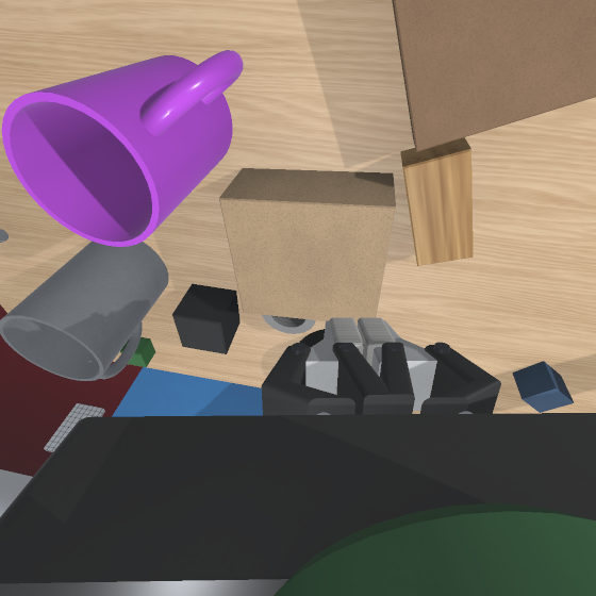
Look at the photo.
the cube near (208,318) range from camera (centimeters): 28
the mug near (99,165) range from camera (centimeters): 18
the box near (309,241) range from camera (centimeters): 20
the spot at (424,280) range from camera (centimeters): 26
the spot at (537,248) range from camera (centimeters): 23
the block near (440,201) range from camera (centimeters): 19
